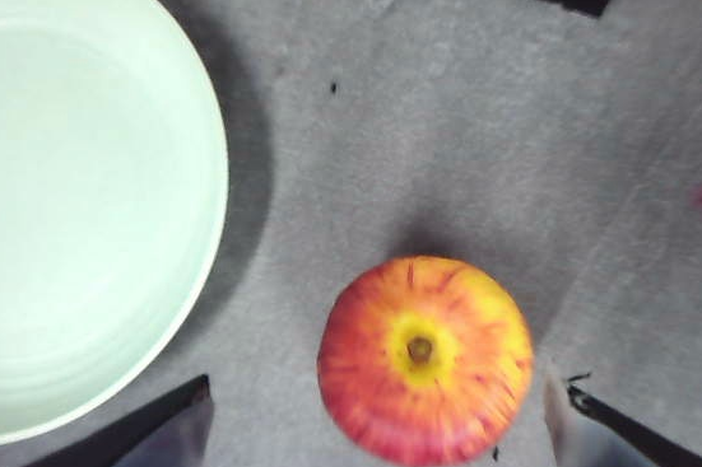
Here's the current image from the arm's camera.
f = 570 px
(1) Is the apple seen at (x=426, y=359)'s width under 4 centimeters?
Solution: No
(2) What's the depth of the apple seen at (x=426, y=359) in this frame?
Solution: Looks like 17.5 centimeters.
